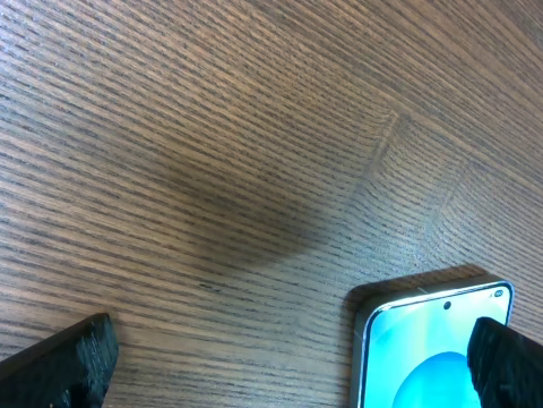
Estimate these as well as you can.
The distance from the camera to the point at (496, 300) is 13.7 centimeters.
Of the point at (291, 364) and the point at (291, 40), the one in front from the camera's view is the point at (291, 40).
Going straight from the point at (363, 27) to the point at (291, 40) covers 2.4 centimeters.
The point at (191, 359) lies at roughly 11.3 centimeters from the camera.
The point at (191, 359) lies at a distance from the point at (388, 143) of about 9.2 centimeters.
